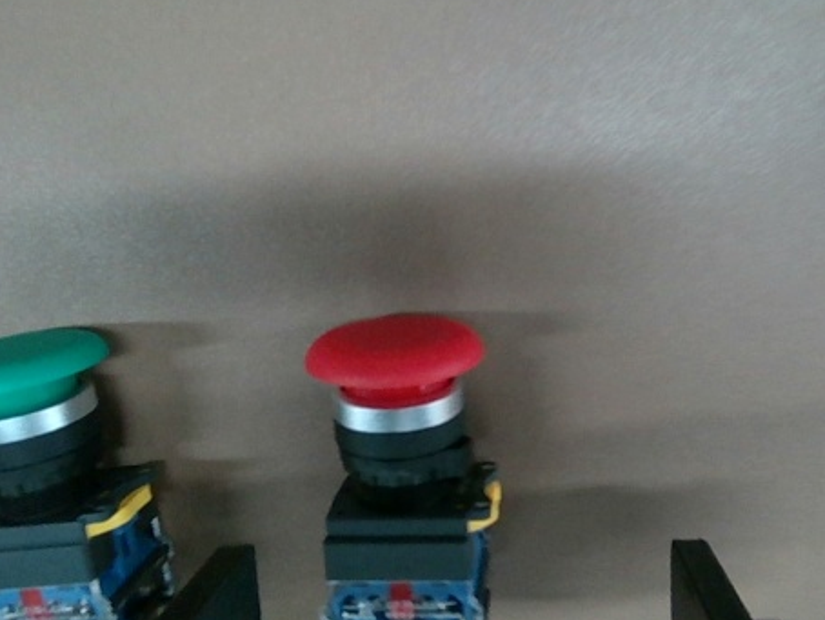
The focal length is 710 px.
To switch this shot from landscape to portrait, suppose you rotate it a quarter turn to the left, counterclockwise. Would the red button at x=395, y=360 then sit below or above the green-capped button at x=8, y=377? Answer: above
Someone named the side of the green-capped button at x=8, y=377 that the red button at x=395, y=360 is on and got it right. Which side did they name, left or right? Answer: right
